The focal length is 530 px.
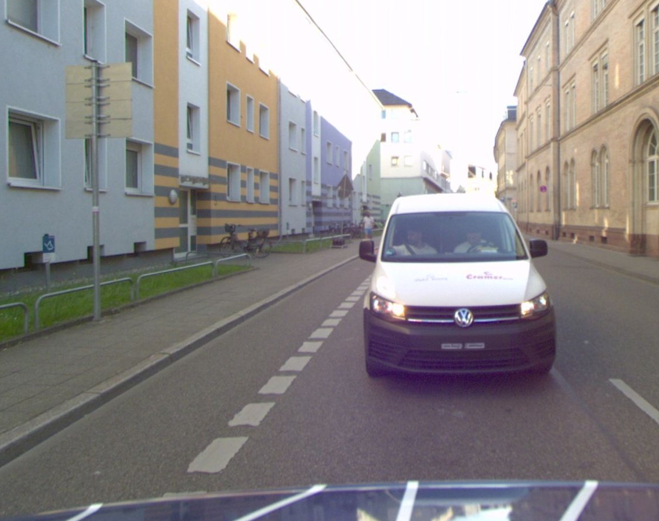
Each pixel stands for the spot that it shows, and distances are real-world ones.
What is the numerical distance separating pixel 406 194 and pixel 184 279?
181 feet

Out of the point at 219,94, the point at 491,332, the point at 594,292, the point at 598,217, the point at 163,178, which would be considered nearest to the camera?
the point at 491,332

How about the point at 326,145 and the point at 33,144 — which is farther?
the point at 326,145

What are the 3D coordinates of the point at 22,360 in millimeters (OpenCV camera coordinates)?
(-3273, 1066, 6573)

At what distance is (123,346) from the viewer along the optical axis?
23.2 feet

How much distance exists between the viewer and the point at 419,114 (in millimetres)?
70069

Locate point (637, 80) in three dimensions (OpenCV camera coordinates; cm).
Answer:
(1119, -649, 1713)

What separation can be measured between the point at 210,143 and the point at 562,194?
20.6 metres

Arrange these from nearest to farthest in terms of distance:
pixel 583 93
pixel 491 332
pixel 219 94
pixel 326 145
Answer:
pixel 491 332
pixel 219 94
pixel 583 93
pixel 326 145

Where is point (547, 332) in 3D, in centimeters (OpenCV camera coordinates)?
(192, 63, 441)

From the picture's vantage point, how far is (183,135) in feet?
52.1

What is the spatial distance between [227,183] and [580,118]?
1754 centimetres

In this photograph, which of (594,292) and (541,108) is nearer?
(594,292)

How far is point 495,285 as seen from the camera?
15.6 ft

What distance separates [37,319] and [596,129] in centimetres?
2199

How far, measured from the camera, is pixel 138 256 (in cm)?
1421

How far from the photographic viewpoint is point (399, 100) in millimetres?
64378

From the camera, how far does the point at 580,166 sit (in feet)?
80.8

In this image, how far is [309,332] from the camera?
25.8 feet

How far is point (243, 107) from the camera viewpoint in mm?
20045

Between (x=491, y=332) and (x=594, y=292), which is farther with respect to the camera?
(x=594, y=292)

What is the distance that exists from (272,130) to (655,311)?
18.1 m

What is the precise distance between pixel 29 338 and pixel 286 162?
19.2m
